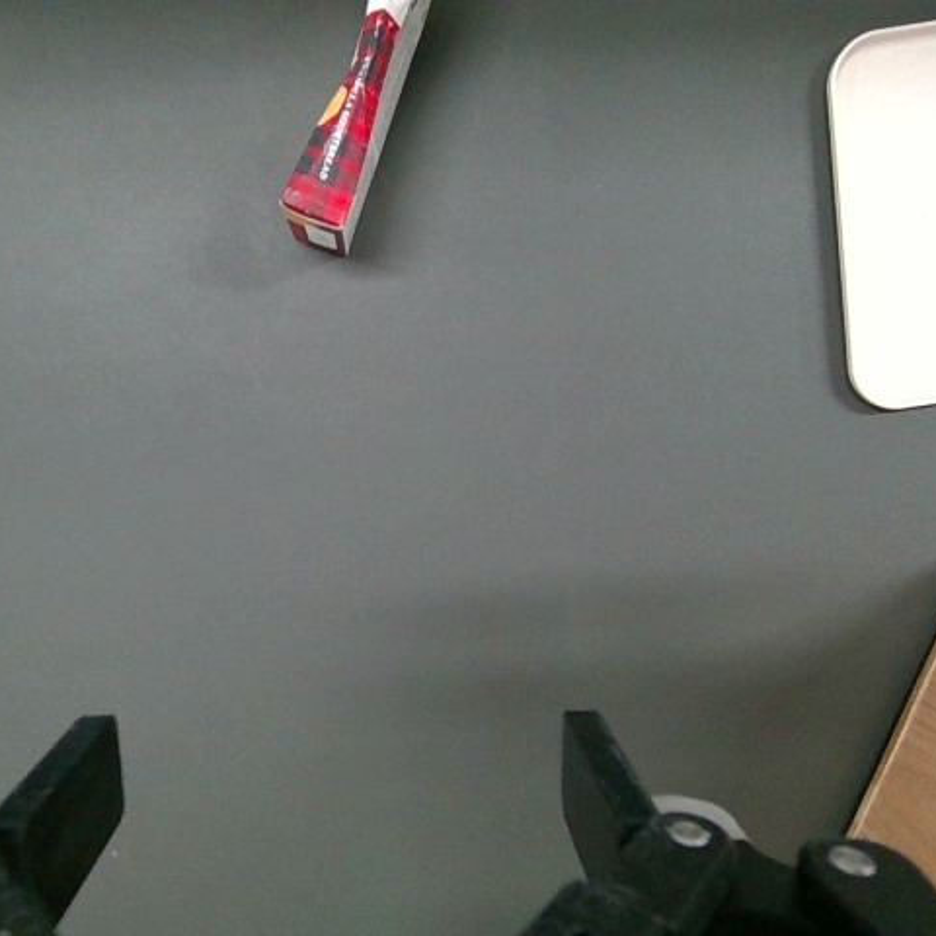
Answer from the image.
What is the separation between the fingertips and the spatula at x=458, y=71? Can't see any spatula.
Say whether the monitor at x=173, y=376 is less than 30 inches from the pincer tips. Can't see any monitor.
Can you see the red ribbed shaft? No.
